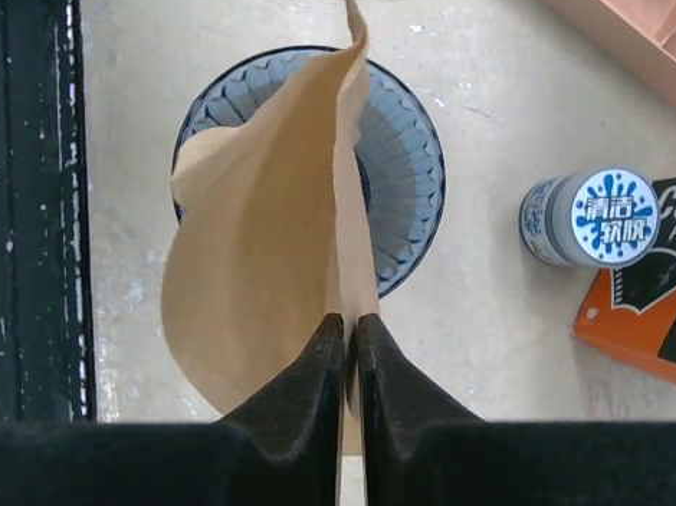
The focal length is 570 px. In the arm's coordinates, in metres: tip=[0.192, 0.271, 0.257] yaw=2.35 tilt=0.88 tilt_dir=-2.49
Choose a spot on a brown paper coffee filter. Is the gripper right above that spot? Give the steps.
Brown paper coffee filter: at (271, 249)
Where the gripper would land: (301, 277)
Gap right in the picture ≈ -0.021 m
Gap up in the picture ≈ 0.019 m
Picture right, in the arm's axes = (cos(yaw), sin(yaw)) = (cos(2.35), sin(2.35)) = (-0.703, 0.711)
Picture up, in the arm's axes = (-sin(yaw), cos(yaw)) = (-0.711, -0.703)
Move = gap right × picture right + gap up × picture up = -0.021 × (-0.703, 0.711) + 0.019 × (-0.711, -0.703) = (0.001, -0.028) m
Goal = tip + move = (0.192, 0.271) + (0.001, -0.028) = (0.193, 0.243) m
Length of the move = √(0.001² + (-0.028)²) = 0.028 m
Lined up (within 0.02 m)? 0.028 ≥ 0.02, so no
